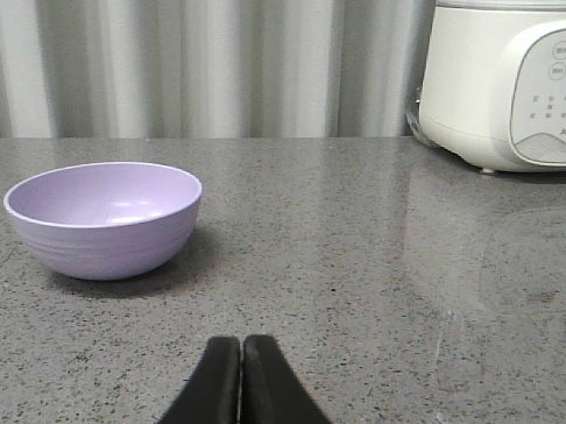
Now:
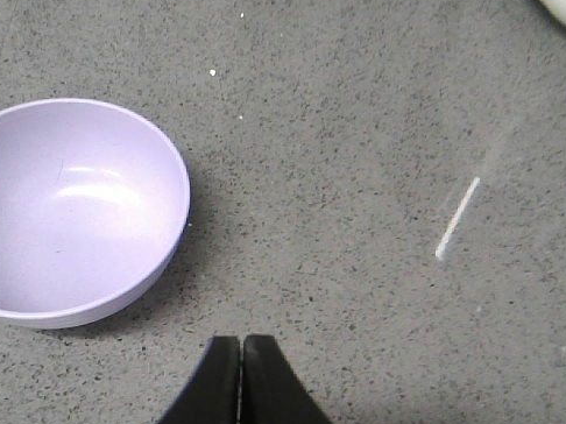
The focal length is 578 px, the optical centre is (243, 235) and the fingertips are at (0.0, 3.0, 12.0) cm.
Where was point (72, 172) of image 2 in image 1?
[115, 206]
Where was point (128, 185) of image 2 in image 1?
[155, 208]
